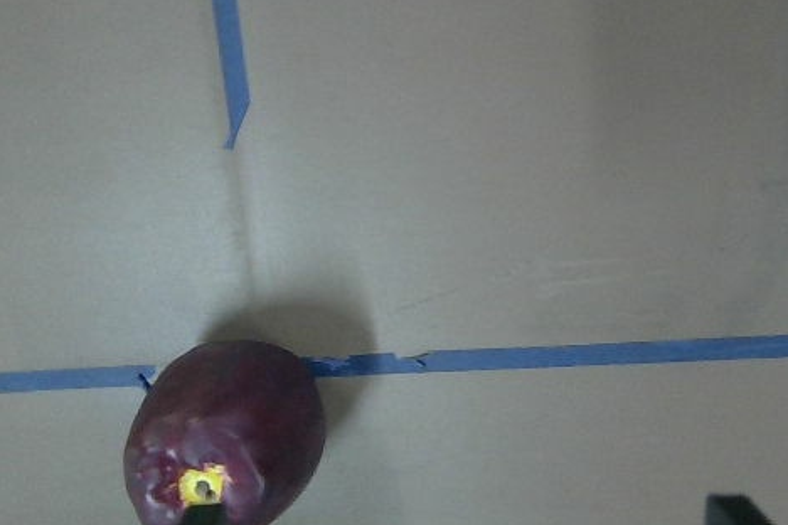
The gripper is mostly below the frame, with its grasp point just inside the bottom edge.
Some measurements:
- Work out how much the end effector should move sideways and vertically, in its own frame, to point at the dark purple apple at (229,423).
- Shift 7.5 centimetres to the left and 2.0 centimetres down.
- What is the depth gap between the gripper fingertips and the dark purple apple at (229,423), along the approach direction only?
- 11.9 centimetres ahead.
